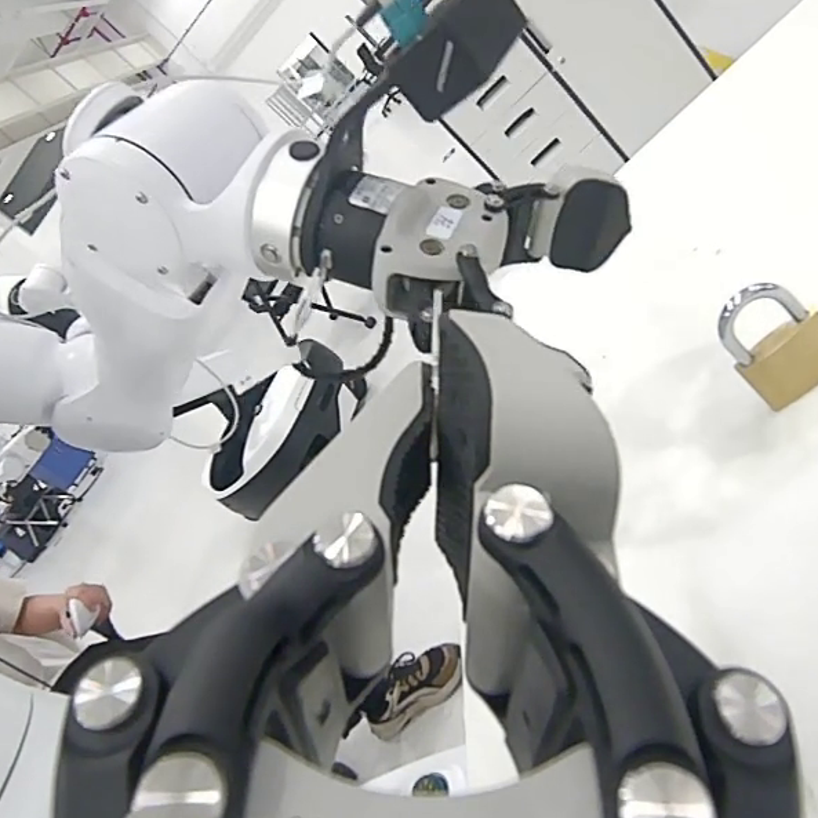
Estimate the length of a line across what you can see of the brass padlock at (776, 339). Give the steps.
Real span ≈ 4.0 cm
Endpoints: (738, 372), (809, 311)
Apparent span = √((809 - 738)² + (372 - 311)²) = 94 px
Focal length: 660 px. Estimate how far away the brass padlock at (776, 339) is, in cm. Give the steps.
Distance from the camera = focal length × real span / apparent span = 660 × 4.0 / 94 = 28.1 cm
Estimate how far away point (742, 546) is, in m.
0.286
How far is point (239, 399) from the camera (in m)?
2.488
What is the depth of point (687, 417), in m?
0.362
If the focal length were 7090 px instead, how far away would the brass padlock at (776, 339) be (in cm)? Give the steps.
Distance from the camera = focal length × real span / apparent span = 7090 × 4.0 / 94 = 301.7 cm
